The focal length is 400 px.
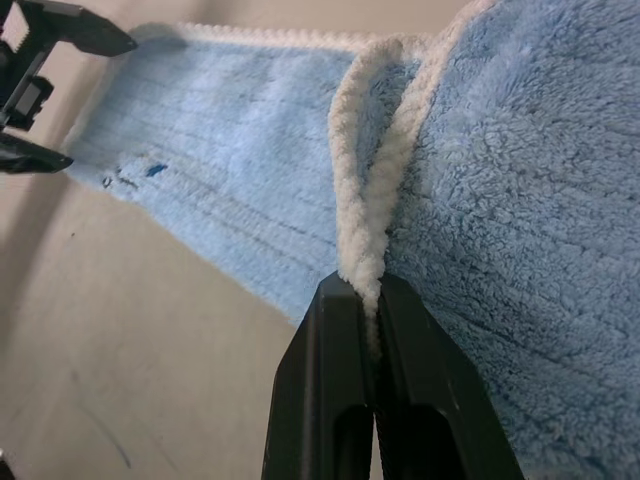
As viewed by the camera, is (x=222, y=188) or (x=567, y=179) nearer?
(x=567, y=179)

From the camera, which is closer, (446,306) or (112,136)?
(446,306)

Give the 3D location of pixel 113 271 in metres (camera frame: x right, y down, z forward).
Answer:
(-0.109, 0.017, 0.211)

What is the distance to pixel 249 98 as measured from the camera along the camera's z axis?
0.521 feet

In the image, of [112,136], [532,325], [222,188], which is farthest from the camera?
[112,136]

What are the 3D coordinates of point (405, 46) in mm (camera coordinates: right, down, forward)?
(27, -57, 115)

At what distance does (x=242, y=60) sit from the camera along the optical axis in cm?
17.5

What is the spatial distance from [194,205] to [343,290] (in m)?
0.099

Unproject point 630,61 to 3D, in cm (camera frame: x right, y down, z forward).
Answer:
(6.7, -3.8, 8.2)

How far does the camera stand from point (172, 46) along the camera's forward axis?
0.223 m

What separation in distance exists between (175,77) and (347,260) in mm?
178

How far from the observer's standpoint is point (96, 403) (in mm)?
189

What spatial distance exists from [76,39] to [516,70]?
0.246m

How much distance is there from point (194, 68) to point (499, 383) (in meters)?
0.195

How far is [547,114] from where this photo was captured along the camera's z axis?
0.086 meters

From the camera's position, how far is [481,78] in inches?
3.73

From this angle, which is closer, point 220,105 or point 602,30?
point 602,30

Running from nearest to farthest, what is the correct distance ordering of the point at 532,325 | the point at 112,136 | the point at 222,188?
the point at 532,325 < the point at 222,188 < the point at 112,136

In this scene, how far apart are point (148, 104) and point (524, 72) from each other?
19.5 centimetres

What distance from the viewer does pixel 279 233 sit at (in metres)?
0.123

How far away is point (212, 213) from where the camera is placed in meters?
0.147

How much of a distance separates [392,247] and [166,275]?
0.127 meters

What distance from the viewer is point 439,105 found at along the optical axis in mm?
100
